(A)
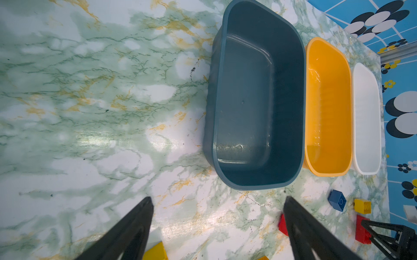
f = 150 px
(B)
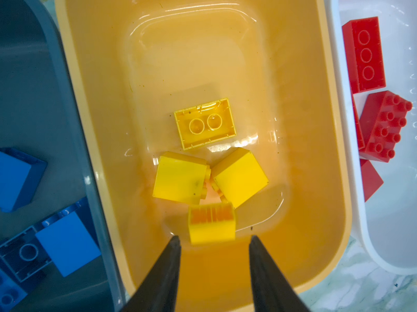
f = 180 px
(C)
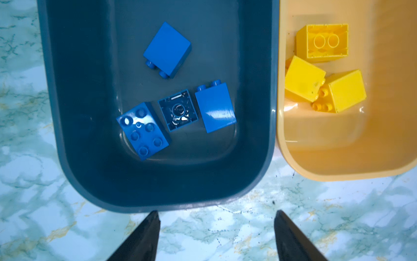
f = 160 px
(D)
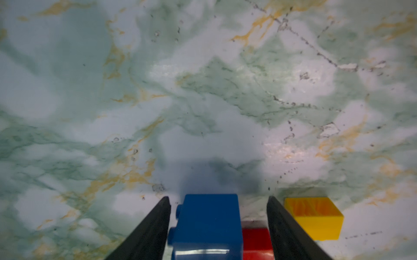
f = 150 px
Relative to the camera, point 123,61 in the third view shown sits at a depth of 18 cm.
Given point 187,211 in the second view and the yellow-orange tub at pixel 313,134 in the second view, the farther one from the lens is point 187,211 in the second view.
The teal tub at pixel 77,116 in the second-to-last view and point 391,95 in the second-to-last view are 32 cm apart.
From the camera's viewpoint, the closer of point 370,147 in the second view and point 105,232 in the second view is point 105,232 in the second view.
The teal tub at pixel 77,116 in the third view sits 13 cm from the camera.
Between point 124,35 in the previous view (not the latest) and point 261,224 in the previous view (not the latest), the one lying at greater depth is point 261,224 in the previous view (not the latest).
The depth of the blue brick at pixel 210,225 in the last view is 9 cm.
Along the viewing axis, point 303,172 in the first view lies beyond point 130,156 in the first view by 15 cm.
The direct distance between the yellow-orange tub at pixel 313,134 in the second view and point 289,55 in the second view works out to 7 cm.
